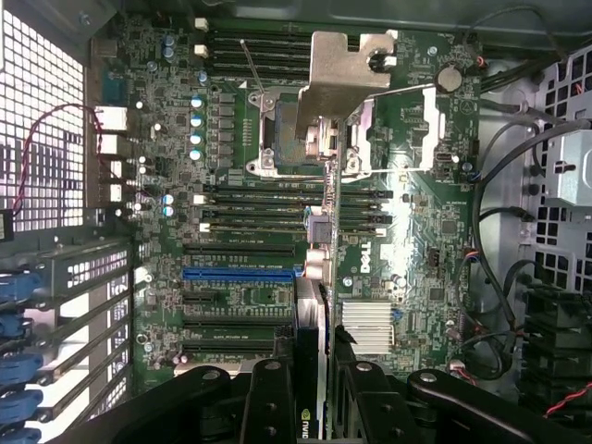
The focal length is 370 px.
the spot at pixel 239,157 distance from lens = 296 mm
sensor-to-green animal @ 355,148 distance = not in frame
the motherboard @ 232,175 vs the spot at pixel 92,399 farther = the motherboard @ 232,175
